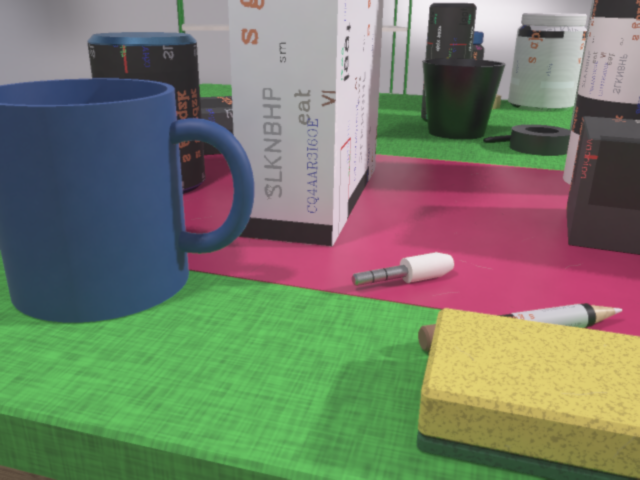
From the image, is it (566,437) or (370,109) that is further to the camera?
(370,109)

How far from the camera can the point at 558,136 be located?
55.1 cm

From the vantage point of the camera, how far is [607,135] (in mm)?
332

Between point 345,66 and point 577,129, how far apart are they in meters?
0.226

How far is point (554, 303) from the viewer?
0.927 feet

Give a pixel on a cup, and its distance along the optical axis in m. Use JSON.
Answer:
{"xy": [460, 96], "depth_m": 0.596}

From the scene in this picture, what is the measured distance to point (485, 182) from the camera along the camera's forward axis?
47.1cm

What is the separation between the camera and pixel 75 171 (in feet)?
0.773

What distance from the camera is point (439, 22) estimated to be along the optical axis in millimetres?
653

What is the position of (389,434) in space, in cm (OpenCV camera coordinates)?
(2.3, 6.5, 19.7)

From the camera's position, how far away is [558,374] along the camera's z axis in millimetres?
189

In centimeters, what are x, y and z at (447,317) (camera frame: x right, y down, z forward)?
(4.8, 2.9, 22.2)

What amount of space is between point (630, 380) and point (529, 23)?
27.01 inches

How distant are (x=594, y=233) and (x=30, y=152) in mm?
298

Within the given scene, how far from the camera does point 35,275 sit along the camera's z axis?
254 mm

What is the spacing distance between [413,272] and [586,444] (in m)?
0.135

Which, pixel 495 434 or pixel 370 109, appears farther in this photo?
pixel 370 109
